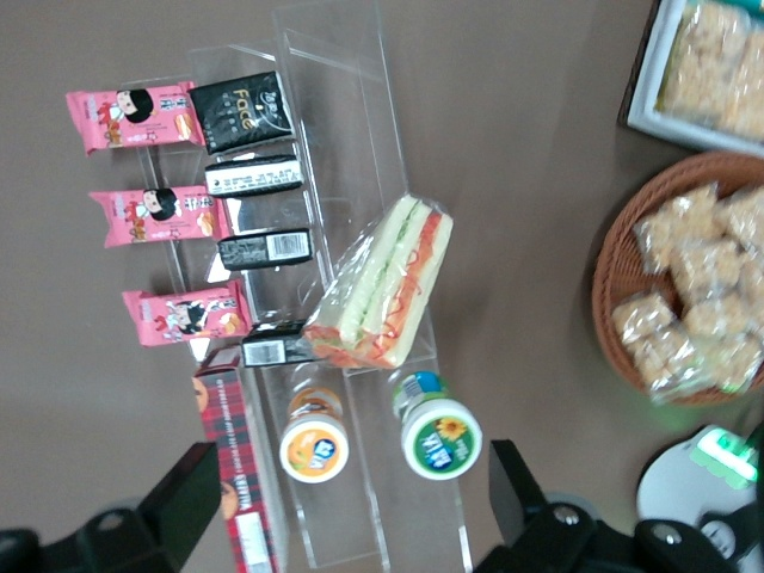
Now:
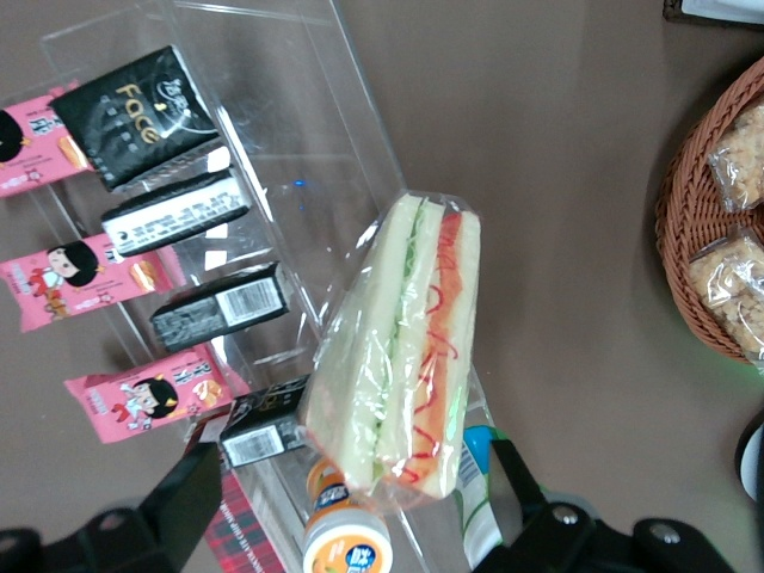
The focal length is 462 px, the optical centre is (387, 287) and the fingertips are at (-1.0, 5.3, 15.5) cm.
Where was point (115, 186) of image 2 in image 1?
[214, 152]
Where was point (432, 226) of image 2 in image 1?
[421, 216]
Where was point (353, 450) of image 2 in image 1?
[349, 320]
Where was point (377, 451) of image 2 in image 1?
[362, 324]
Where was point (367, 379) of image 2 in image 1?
[364, 285]
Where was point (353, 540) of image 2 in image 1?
[321, 434]
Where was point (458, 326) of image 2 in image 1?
[425, 276]
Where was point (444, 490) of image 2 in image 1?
[395, 364]
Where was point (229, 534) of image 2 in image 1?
[223, 430]
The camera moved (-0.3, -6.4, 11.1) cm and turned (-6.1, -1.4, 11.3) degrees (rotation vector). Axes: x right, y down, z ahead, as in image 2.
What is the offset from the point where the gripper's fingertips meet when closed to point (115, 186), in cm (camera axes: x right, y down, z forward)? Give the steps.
In image 1: (214, 152)
Lens distortion: small
Corrected for the turn = (214, 152) rotated by (6.1, 1.4, -11.3) degrees = (193, 136)
Shift in x = 193 - 115 = 78 px
Pixels from centre = 193 - 387 = -194 px
Depth = (focal length * move right - pixels from centre * move ahead) / shift = (462 * (-0.3) - (-194) * 11.1) / 78 = (-138.6 - (-2153.4)) / 78 = 2014.8 / 78 = 25.8 cm
Right of the camera: about -15.4 cm
Down from the camera: about -5.7 cm
Offset = (right, down, depth) - fingertips = (-15.4, -5.7, 25.8) - (-1.0, 5.3, 15.5) = (-14.4, -11.0, 10.3) cm
Between the fingers? no
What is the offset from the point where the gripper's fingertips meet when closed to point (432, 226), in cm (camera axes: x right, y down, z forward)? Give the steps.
In image 1: (421, 216)
Lens distortion: small
Corrected for the turn = (421, 216) rotated by (6.1, 1.4, -11.3) degrees = (413, 158)
Shift in y = 158 - 226 = -68 px
Pixels from centre = 158 - 287 = -129 px
Depth = (focal length * move down - pixels from centre * move ahead) / shift = (462 * (-6.4) - (-129) * 11.1) / (-68) = (-2956.8 - (-1431.9)) / (-68) = -1524.9 / (-68) = 22.4 cm
Right of the camera = (x - centre x) * depth / focal length = (432 - 387) * 22.4 / 462 = 2.2 cm
Down from the camera = (y - centre y) * depth / focal length = (226 - 287) * 22.4 / 462 = -3.0 cm
Offset = (right, down, depth) - fingertips = (2.2, -3.0, 22.4) - (-1.0, 5.3, 15.5) = (3.2, -8.3, 6.9) cm
Between the fingers? no
